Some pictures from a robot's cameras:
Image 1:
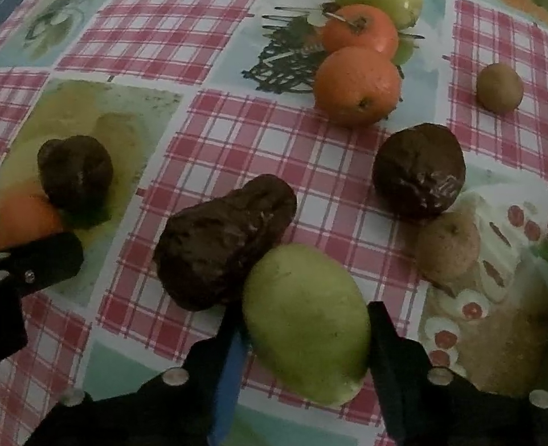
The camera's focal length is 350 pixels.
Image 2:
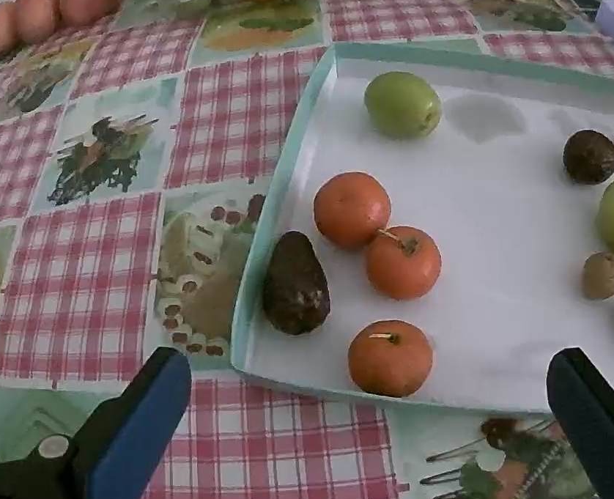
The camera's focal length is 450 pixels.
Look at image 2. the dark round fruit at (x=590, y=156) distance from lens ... 22 centimeters
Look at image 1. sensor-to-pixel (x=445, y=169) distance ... 11 centimeters
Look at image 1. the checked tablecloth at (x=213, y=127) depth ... 16 centimeters
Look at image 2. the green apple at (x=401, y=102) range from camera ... 25 centimeters
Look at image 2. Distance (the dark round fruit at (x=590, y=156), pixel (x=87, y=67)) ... 44 centimeters
